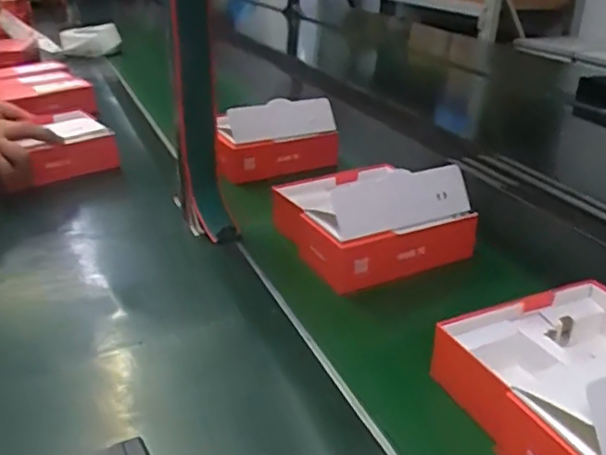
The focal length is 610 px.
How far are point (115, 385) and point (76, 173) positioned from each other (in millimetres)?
522

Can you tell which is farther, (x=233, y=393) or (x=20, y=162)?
(x=20, y=162)

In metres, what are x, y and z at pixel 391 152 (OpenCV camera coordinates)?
(0.147, -0.124, 1.002)

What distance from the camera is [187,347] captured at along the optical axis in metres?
0.541

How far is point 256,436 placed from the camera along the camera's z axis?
0.484 metres

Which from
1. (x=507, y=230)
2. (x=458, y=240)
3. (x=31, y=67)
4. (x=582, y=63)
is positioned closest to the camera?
(x=458, y=240)

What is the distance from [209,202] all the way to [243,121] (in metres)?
0.147

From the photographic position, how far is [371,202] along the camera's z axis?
0.672m

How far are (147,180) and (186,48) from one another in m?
0.221

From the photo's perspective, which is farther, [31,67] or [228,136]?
[31,67]

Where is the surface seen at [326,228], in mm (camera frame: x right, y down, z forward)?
(26, 1, 661)

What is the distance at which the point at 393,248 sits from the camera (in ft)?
2.114

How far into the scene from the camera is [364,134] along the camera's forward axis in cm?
96.9

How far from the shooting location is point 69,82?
125.9cm

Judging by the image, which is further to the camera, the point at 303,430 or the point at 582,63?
the point at 582,63

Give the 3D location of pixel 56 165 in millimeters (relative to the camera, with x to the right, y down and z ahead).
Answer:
(-369, -93, 909)

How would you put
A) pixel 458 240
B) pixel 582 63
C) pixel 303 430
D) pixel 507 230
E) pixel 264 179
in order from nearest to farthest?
1. pixel 303 430
2. pixel 458 240
3. pixel 507 230
4. pixel 264 179
5. pixel 582 63

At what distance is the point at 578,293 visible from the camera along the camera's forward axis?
0.556 metres

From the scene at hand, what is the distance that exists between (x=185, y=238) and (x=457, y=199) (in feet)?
1.054

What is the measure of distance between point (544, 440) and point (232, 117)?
66.2cm

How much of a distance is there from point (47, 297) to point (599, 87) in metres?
1.239

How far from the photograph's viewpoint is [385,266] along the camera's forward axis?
2.120 feet

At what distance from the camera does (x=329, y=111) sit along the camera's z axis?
0.935 m
